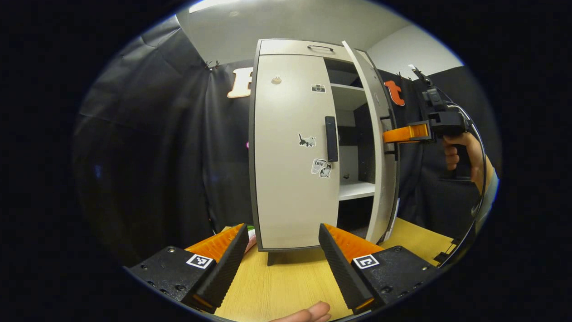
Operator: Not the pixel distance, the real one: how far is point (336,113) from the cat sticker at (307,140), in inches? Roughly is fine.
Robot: 17 in
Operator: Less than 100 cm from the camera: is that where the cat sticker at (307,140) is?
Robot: yep
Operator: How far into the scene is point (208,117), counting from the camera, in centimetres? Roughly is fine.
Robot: 79 cm
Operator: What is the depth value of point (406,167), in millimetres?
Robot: 801 mm
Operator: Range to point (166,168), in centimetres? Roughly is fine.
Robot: 50 cm
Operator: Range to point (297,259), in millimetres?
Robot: 496 mm
